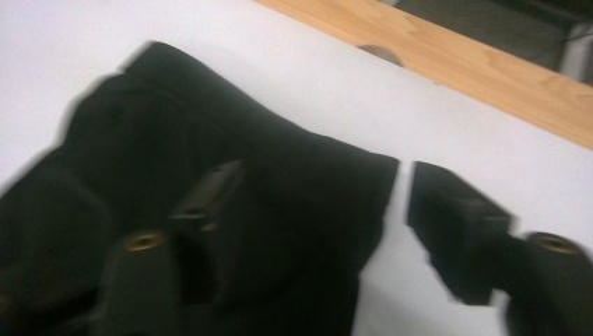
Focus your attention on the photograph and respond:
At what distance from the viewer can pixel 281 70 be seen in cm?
21.5

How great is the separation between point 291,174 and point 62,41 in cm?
18.9

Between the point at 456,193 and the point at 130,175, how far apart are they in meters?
0.154

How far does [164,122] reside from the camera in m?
0.174

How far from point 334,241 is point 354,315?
1.35 inches

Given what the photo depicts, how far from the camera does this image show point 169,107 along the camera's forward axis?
17.7 centimetres

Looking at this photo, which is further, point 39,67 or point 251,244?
point 39,67

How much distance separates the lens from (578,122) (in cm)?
24.8

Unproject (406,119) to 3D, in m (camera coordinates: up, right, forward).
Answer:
(0.032, 0.074, 0.205)

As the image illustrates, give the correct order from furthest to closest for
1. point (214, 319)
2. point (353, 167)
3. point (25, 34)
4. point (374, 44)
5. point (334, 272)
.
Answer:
point (374, 44) > point (25, 34) > point (353, 167) > point (334, 272) > point (214, 319)

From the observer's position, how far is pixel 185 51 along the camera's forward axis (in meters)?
0.214

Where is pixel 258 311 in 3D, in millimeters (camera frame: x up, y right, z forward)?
(-59, -16, 124)

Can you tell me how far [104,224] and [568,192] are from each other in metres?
0.263

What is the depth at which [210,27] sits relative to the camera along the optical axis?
0.229m

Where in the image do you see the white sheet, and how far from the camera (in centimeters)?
(490, 161), 19.4 centimeters

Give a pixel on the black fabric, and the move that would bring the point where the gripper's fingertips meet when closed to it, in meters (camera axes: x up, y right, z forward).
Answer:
(181, 135), offset (0.025, -0.074, 0.060)

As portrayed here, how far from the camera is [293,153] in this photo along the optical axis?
0.167m

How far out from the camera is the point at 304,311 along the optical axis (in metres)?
0.127

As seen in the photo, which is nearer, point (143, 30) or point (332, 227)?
point (332, 227)
